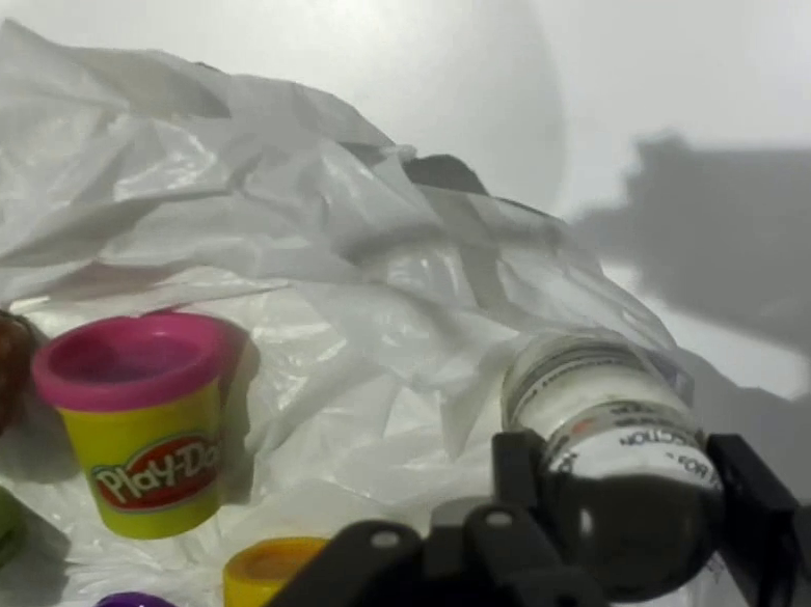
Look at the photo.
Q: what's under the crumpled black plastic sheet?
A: the crumpled plastic is white, not black
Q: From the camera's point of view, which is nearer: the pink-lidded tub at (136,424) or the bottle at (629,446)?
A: The bottle
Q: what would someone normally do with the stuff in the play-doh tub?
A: mold and shape it for play
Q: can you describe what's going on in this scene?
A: a black gripper is around a clear, rounded container with printed text, above a crumpled sheet of white plastic. a yellow play-doh tub with a pink top stands to the left, and other colorful items are partly visible along the left and bottom edges. the surface behind is plain white with some grey shadows.
